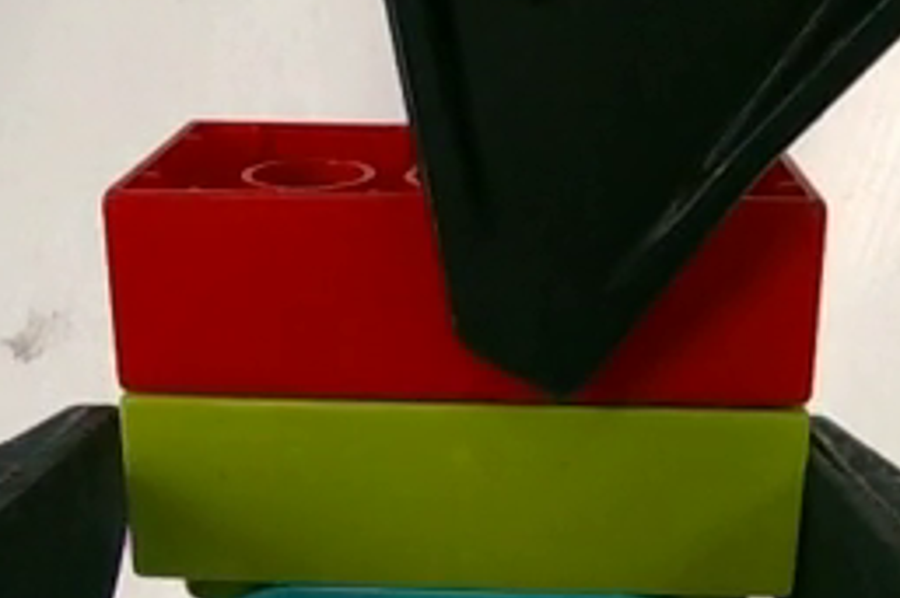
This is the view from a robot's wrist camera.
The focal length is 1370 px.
### Length of the lime green lego at (246, 491) (longest side)? Roughly is fine.
~63 mm

